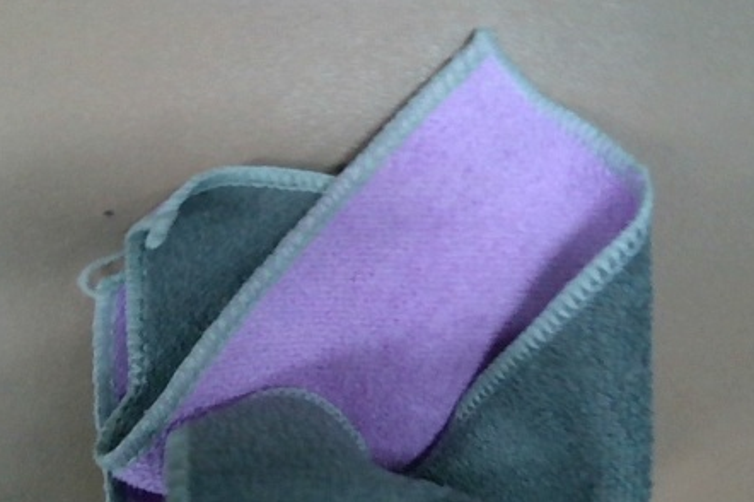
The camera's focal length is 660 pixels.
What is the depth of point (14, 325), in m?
0.173
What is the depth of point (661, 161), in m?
0.177
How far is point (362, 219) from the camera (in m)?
0.157
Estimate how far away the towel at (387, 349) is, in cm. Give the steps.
Actual size ≈ 13.4 cm
Opposite edges: (98, 431), (648, 276)
Apparent size = √((648 - 98)² + (431 - 276)²) = 571 px
Distance from the camera = focal length · actual size / apparent size = 660 · 13.4 / 571 = 15.5 cm
